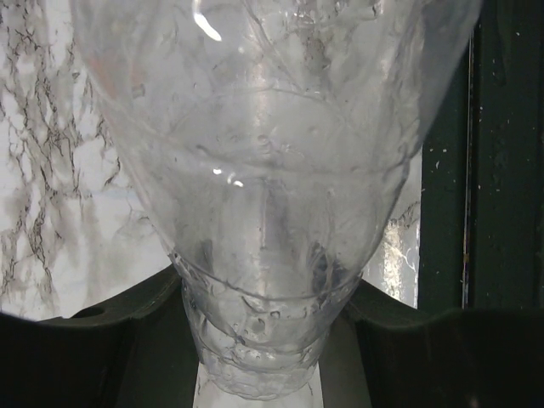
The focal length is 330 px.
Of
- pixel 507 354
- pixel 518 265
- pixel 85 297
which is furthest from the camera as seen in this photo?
pixel 85 297

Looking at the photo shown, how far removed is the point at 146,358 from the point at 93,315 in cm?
1.5

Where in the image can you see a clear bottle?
(272, 169)

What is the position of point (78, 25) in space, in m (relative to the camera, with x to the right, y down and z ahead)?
(-0.159, -0.149, 0.268)

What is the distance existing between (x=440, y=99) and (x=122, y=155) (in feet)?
0.81

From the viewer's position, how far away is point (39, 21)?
27.3 cm

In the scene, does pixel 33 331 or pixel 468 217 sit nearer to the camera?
pixel 33 331

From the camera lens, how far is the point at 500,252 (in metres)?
0.24

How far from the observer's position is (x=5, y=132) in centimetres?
27.7

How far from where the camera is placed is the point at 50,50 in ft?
0.89

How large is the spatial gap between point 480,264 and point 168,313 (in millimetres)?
234

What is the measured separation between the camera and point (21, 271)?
0.28 metres

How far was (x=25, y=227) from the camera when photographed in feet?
0.90

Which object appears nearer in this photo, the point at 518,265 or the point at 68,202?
the point at 518,265

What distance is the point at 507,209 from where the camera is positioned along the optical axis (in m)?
0.24

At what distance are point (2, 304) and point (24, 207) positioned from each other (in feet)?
0.28

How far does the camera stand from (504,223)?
0.776 feet

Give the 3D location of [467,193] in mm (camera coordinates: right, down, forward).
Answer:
(142, -11, 242)
